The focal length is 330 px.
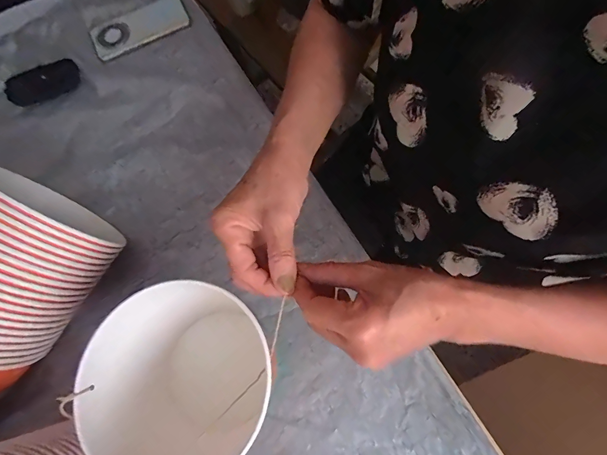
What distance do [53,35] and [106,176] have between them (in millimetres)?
296

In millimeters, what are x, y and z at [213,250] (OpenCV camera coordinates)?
(-119, 32, 451)

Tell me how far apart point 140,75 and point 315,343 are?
492 mm

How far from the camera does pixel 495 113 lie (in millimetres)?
210

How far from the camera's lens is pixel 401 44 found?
0.265 metres

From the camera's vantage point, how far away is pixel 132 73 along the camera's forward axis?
551 millimetres

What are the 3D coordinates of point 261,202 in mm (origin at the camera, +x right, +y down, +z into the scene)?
(-34, -20, 273)

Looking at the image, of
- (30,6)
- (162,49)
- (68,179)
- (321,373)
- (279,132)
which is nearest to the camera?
(279,132)

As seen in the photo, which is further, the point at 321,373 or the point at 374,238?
the point at 374,238

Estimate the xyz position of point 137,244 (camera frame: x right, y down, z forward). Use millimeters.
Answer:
(-223, 24, 460)

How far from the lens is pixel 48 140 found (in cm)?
52.2

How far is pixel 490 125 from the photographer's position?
0.710ft

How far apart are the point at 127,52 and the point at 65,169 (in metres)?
0.220

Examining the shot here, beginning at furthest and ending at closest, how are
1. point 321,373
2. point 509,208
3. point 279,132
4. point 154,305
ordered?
point 321,373, point 154,305, point 279,132, point 509,208

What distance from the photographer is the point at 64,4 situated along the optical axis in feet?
1.958

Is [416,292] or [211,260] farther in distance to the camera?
[211,260]

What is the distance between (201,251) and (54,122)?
32.2 cm

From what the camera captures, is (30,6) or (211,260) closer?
(211,260)

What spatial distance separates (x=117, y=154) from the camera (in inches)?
19.99

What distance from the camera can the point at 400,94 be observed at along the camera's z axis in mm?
279

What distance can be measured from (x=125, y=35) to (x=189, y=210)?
33.5cm

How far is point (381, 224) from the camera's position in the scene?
50.4cm

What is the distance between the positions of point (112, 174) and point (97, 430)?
34.4 centimetres
